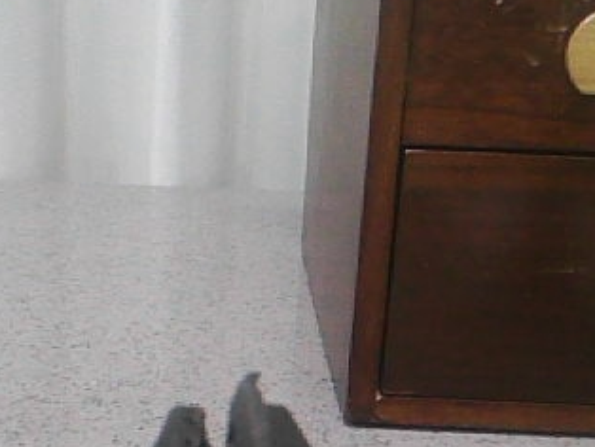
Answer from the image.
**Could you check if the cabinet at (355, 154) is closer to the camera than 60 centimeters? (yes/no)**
yes

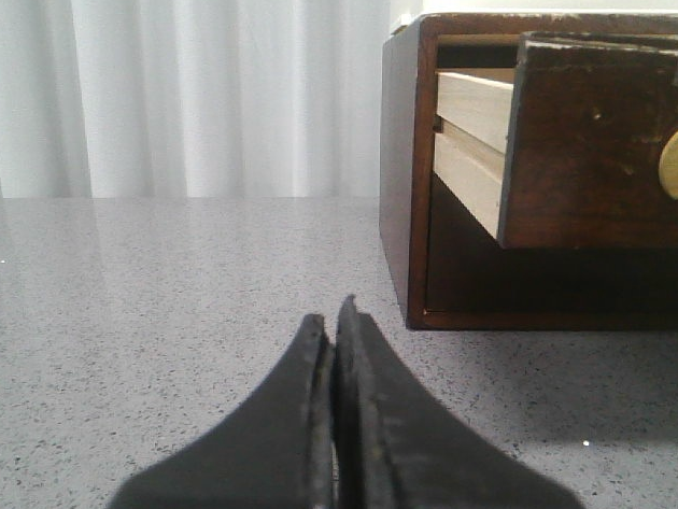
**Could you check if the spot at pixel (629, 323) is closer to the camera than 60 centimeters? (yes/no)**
yes

